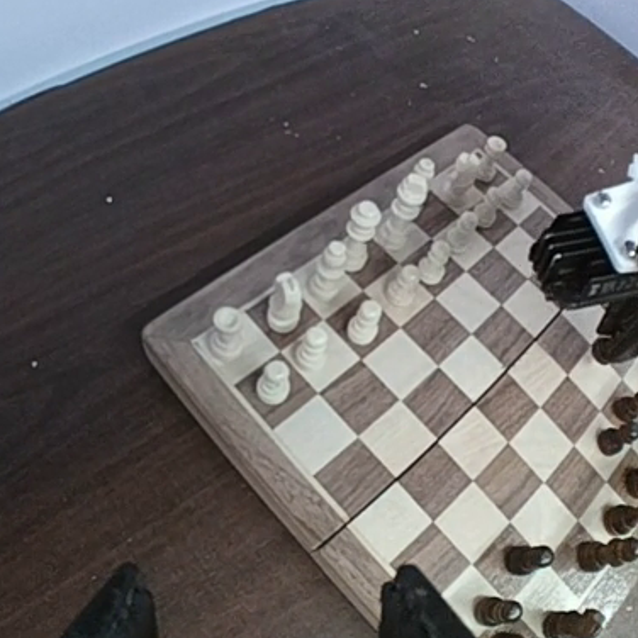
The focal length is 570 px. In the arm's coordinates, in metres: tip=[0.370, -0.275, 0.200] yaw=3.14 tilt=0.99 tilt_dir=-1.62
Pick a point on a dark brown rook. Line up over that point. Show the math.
Dark brown rook: at (562, 626)
Going straight down, the gripper lands at: (240, 609)
Offset right in the image ≈ 0.150 m
Offset up in the image ≈ -0.022 m
Image right, in the arm's axes = (cos(yaw), sin(yaw)) = (cos(3.14), sin(3.14)) = (-1.000, 0.002)
Image up, in the arm's axes = (-sin(yaw), cos(yaw)) = (-0.002, -1.000)
Move = offset right × image right + offset up × image up = 0.150 × (-1.000, 0.002) + (-0.022) × (-0.002, -1.000) = (-0.150, 0.022) m
Goal = tip + move = (0.370, -0.275) + (-0.150, 0.022) = (0.220, -0.253) m
Length of the move = √((-0.150)² + 0.022²) = 0.152 m
Lined up to begin with (within 0.02 m)? 0.152 ≥ 0.02, so no
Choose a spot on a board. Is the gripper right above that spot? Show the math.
Board: at (438, 448)
Going straight down, the gripper lands at: (240, 609)
Offset right in the image ≈ 0.098 m
Offset up in the image ≈ 0.077 m
Image right, in the arm's axes = (cos(yaw), sin(yaw)) = (cos(3.14), sin(3.14)) = (-1.000, 0.002)
Image up, in the arm's axes = (-sin(yaw), cos(yaw)) = (-0.002, -1.000)
Move = offset right × image right + offset up × image up = 0.098 × (-1.000, 0.002) + 0.077 × (-0.002, -1.000) = (-0.098, -0.077) m
Goal = tip + move = (0.370, -0.275) + (-0.098, -0.077) = (0.272, -0.352) m
Length of the move = √((-0.098)² + (-0.077)²) = 0.125 m
Lined up (within 0.02 m)? 0.125 ≥ 0.02, so no
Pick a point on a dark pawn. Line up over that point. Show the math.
Dark pawn: at (521, 559)
Going straight down, the gripper lands at: (240, 609)
Offset right in the image ≈ 0.134 m
Offset up in the image ≈ 0.015 m
Image right, in the arm's axes = (cos(yaw), sin(yaw)) = (cos(3.14), sin(3.14)) = (-1.000, 0.002)
Image up, in the arm's axes = (-sin(yaw), cos(yaw)) = (-0.002, -1.000)
Move = offset right × image right + offset up × image up = 0.134 × (-1.000, 0.002) + 0.015 × (-0.002, -1.000) = (-0.134, -0.015) m
Goal = tip + move = (0.370, -0.275) + (-0.134, -0.015) = (0.236, -0.290) m
Length of the move = √((-0.134)² + (-0.015)²) = 0.135 m
Lined up to begin with (within 0.02 m)? 0.135 ≥ 0.02, so no
